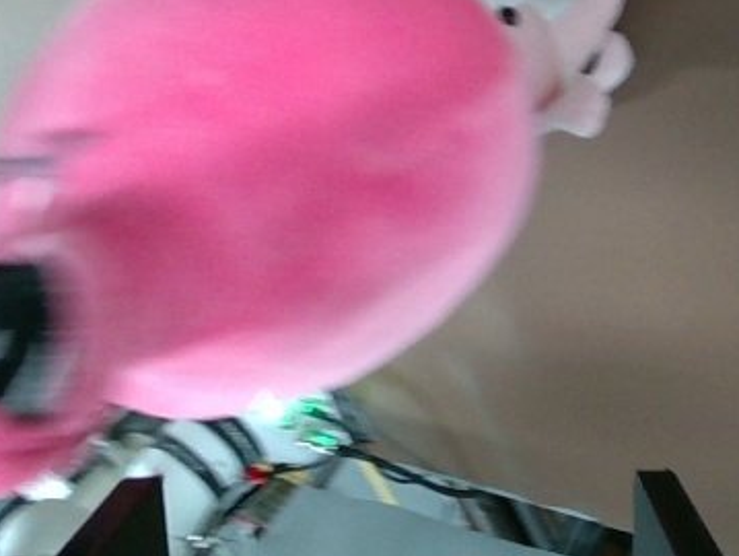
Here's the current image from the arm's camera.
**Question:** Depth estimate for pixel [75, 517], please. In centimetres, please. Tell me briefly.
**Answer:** Pixel [75, 517] appears at a camera distance of 100 cm.

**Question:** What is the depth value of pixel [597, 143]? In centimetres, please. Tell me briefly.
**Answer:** The camera is separated from pixel [597, 143] by 58 cm.

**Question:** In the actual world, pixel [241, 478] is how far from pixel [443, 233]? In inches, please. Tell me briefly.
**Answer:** The distance of pixel [241, 478] from pixel [443, 233] is about 34 in.

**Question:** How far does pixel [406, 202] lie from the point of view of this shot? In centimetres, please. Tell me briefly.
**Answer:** In this image, the depth of pixel [406, 202] is roughly 26 cm.

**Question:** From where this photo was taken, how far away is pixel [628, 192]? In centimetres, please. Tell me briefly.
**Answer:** Pixel [628, 192] appears at a camera distance of 59 cm.

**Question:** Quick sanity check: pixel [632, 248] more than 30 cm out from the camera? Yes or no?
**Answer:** yes

